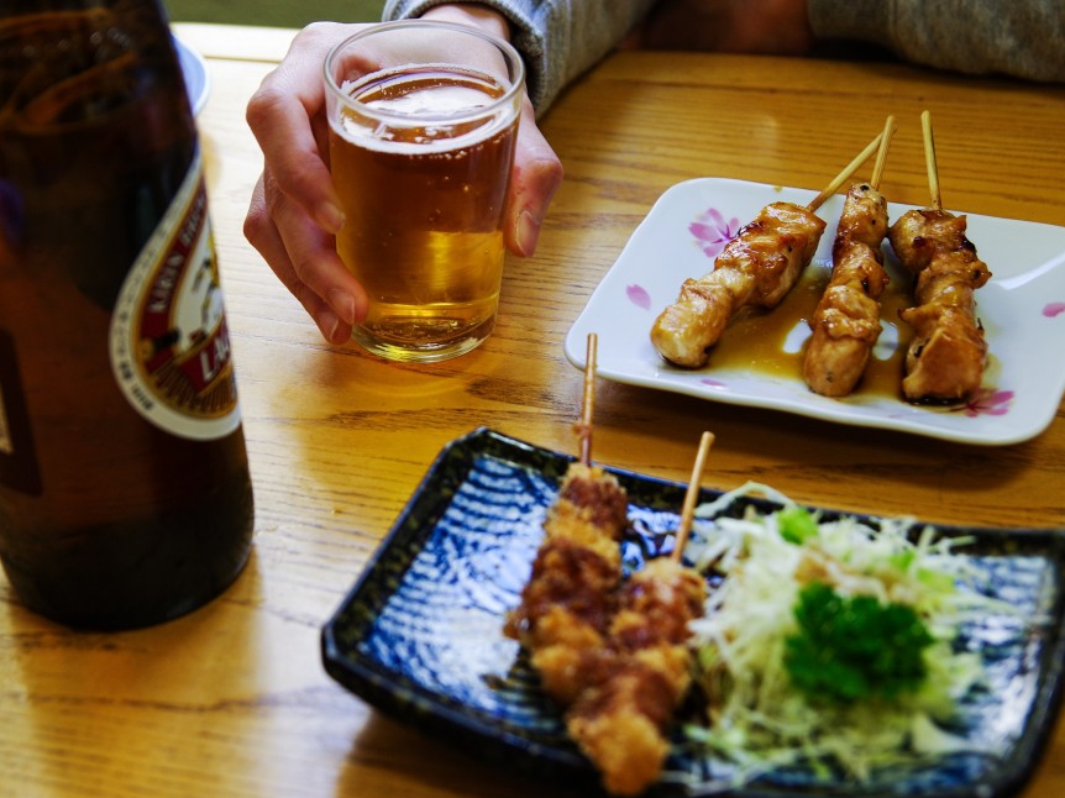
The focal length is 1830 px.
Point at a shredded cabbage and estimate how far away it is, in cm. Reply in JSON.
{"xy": [769, 620], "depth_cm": 46.9}
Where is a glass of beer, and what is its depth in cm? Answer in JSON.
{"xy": [423, 179], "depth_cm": 57.2}
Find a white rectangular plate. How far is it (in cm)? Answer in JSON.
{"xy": [1010, 315], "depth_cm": 63.2}
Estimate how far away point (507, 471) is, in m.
0.55
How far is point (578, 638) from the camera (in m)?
0.47
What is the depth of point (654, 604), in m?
0.48
